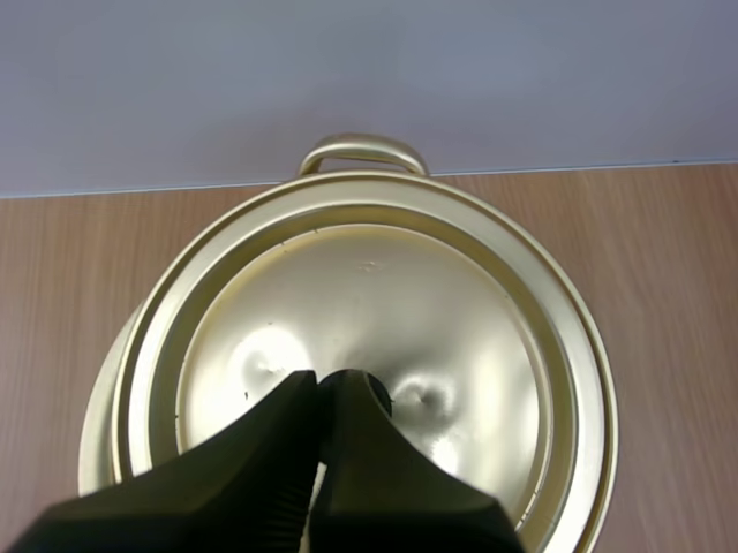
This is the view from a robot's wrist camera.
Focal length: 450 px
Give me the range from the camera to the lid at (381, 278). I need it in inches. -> Roughly 5.7 in.
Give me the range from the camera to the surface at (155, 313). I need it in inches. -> Roughly 5.4 in.
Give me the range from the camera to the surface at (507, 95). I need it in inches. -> Roughly 7.4 in.
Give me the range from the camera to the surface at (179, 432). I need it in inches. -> Roughly 5.4 in.
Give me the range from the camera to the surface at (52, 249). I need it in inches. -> Roughly 9.5 in.
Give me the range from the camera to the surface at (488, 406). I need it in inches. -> Roughly 5.3 in.
